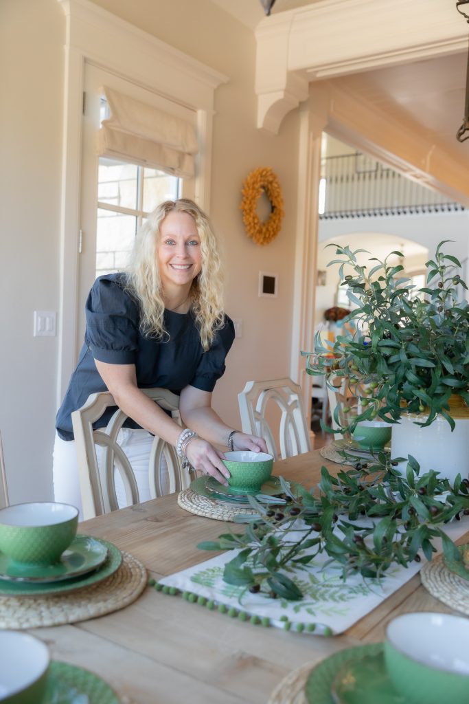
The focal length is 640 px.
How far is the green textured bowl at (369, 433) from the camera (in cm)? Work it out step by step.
Edges: (352, 435), (391, 435)
Real size ≈ 11.3 cm
Apparent size = 391 − 352 = 39 px
Distance = focal length × real size / apparent size = 640 × 11.3 / 39 = 185.4 cm
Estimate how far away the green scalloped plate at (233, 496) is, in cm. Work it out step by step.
Edges: (190, 489), (280, 489)
Real size ≈ 19.1 cm
Apparent size = 280 − 190 = 90 px
Distance = focal length × real size / apparent size = 640 × 19.1 / 90 = 135.8 cm
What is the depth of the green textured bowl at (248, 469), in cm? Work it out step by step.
Edges: (223, 462), (273, 462)
Real size ≈ 10.2 cm
Apparent size = 273 − 223 = 50 px
Distance = focal length × real size / apparent size = 640 × 10.2 / 50 = 130.6 cm
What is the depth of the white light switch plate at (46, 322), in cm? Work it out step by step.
Edges: (44, 310), (44, 337)
Real size ≈ 11.7 cm
Apparent size = 337 − 310 = 27 px
Distance = focal length × real size / apparent size = 640 × 11.7 / 27 = 277.3 cm
